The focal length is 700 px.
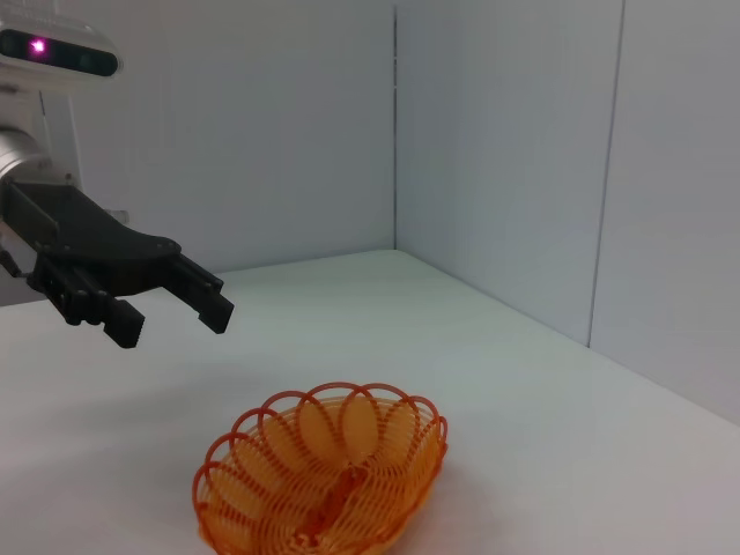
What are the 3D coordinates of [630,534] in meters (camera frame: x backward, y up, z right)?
(-0.402, -0.145, 0.144)

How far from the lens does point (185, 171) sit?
83.5 centimetres

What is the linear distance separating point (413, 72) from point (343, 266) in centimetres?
25.7

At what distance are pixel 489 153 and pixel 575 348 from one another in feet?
0.74

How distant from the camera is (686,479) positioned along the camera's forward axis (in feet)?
1.48

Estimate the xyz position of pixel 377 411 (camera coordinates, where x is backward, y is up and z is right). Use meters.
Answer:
(-0.445, -0.084, 0.000)

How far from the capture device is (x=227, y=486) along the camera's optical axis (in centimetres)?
39.9

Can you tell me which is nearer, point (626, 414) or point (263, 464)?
point (263, 464)

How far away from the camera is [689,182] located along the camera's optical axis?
20.29 inches

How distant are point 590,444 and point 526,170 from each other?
0.30 metres

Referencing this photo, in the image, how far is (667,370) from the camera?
56.5 centimetres

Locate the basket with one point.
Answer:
(325, 480)

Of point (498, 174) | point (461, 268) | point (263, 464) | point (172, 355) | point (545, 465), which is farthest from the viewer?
point (461, 268)

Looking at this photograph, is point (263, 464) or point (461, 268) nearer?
point (263, 464)

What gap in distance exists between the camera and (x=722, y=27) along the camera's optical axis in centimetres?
47.1

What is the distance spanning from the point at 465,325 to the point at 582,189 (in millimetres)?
179

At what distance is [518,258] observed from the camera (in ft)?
2.38

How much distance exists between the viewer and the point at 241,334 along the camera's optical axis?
69.3 cm
